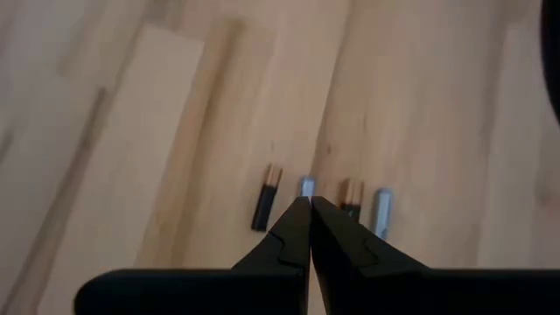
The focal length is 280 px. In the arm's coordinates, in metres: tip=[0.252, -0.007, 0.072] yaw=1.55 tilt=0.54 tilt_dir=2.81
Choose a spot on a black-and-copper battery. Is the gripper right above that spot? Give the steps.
Black-and-copper battery: pixel (273, 176)
Going straight down, the gripper lands at: (276, 209)
Error right in the image ≈ -0.001 m
Error up in the image ≈ 0.022 m
Image right, in the arm's axes = (cos(yaw), sin(yaw)) = (cos(1.55), sin(1.55)) = (0.021, 1.000)
Image up, in the arm's axes = (-sin(yaw), cos(yaw)) = (-1.000, 0.021)
Move = error right × image right + error up × image up = -0.001 × (0.021, 1.000) + 0.022 × (-1.000, 0.021) = (-0.022, -0.001) m
Goal = tip + move = (0.252, -0.007) + (-0.022, -0.001) = (0.230, -0.008) m
Distance to move = √((-0.022)² + (-0.001)²) = 0.022 m
Lined up (within 0.02 m)? 0.022 ≥ 0.02, so no
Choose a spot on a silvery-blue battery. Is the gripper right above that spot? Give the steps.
Silvery-blue battery: pixel (383, 195)
Going straight down, the gripper lands at: (276, 209)
Error right in the image ≈ 0.076 m
Error up in the image ≈ 0.010 m
Image right, in the arm's axes = (cos(yaw), sin(yaw)) = (cos(1.55), sin(1.55)) = (0.021, 1.000)
Image up, in the arm's axes = (-sin(yaw), cos(yaw)) = (-1.000, 0.021)
Move = error right × image right + error up × image up = 0.076 × (0.021, 1.000) + 0.010 × (-1.000, 0.021) = (-0.008, 0.076) m
Goal = tip + move = (0.252, -0.007) + (-0.008, 0.076) = (0.244, 0.069) m
Distance to move = √((-0.008)² + 0.076²) = 0.076 m
Lined up (within 0.02 m)? 0.076 ≥ 0.02, so no
